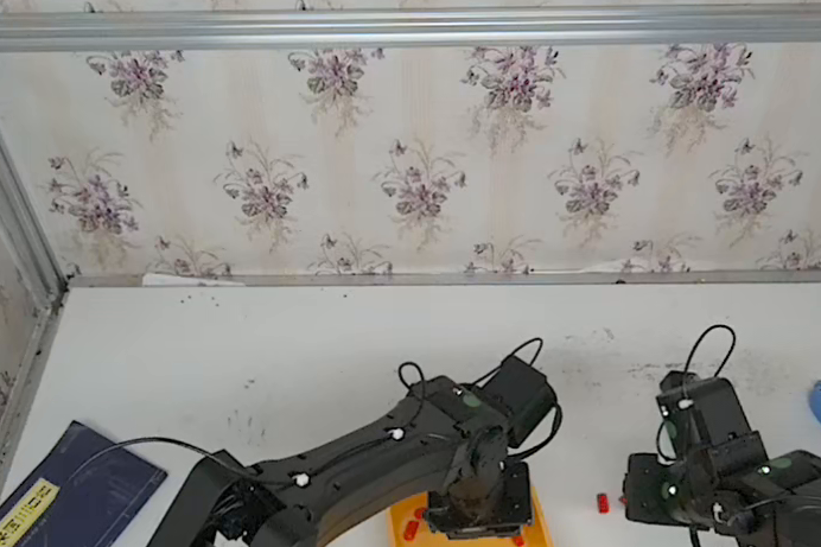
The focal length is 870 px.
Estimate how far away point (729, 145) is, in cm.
112.1
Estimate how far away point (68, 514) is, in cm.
97.0
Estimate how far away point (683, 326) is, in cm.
118.7
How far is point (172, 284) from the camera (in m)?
1.254
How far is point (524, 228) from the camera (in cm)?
121.3
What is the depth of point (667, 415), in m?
0.738
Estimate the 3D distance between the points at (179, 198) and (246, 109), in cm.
17.9
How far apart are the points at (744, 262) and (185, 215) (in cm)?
79.9
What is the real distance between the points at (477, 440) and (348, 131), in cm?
56.5
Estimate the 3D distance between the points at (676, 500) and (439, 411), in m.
0.248
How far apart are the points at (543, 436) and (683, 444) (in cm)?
13.0
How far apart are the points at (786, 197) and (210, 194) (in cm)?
77.9
